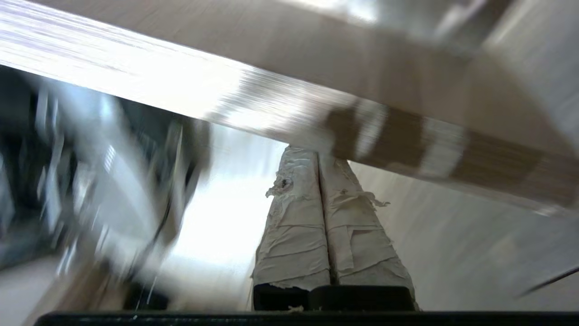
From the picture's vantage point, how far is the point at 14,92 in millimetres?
391
